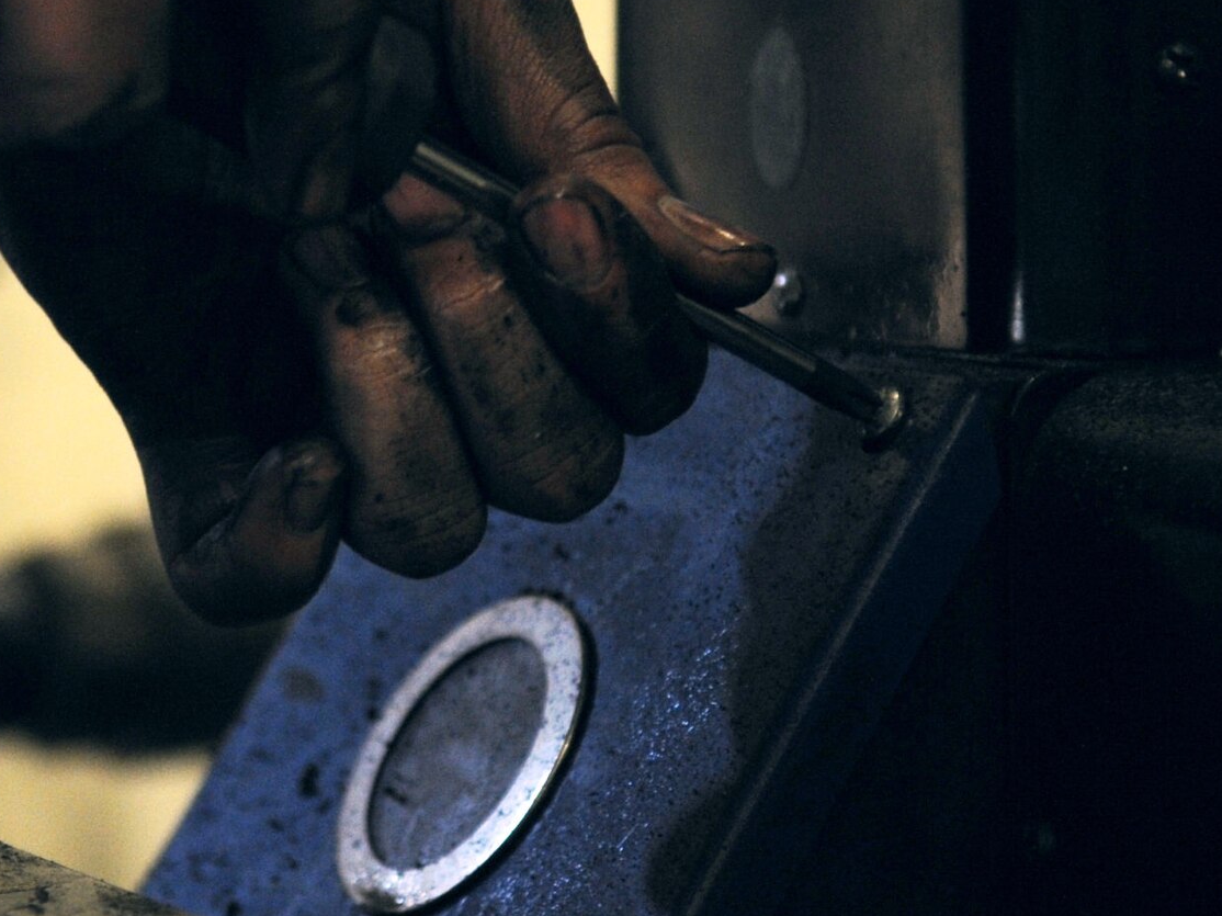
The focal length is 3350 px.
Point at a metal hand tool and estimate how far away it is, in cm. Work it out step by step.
Location: (701, 315)
Edges: (411, 153), (898, 425)
Apparent span = sqrt((898 - 411)^2 + (425 - 153)^2) = 558 px
Real span: about 8.2 cm
Depth = focal length * real span / apparent span = 3350 * 8.2 / 558 = 49.2 cm
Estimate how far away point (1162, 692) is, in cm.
46.4
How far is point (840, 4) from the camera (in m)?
0.522
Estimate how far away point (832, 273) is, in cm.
52.9
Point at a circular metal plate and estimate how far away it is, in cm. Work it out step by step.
Location: (493, 787)
Edges: (363, 907), (561, 602)
Apparent span = sqrt((561 - 363)^2 + (907 - 602)^2) = 364 px
Real span: about 5.6 cm
Depth = focal length * real span / apparent span = 3350 * 5.6 / 364 = 51.5 cm
